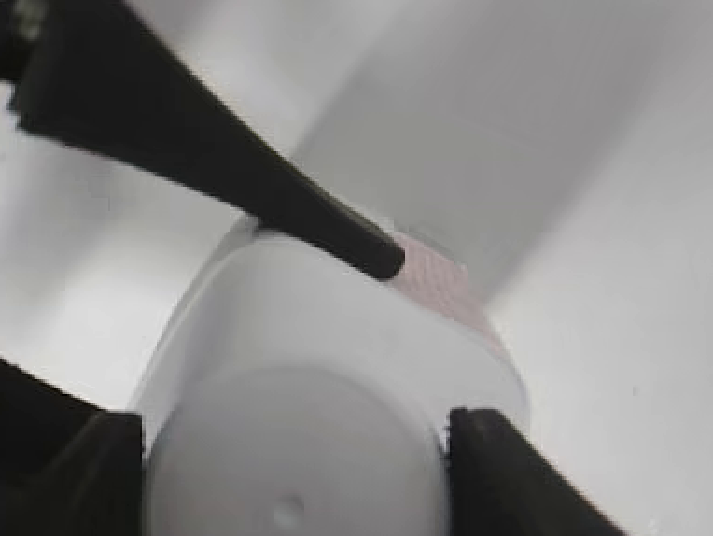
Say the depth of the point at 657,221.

approximately 24.9 cm

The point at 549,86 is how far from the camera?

approximately 24.5 cm

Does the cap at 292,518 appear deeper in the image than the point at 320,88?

no

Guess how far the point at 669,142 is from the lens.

approximately 24.5 cm

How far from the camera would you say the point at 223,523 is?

approximately 11.3 cm

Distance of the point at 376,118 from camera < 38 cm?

yes

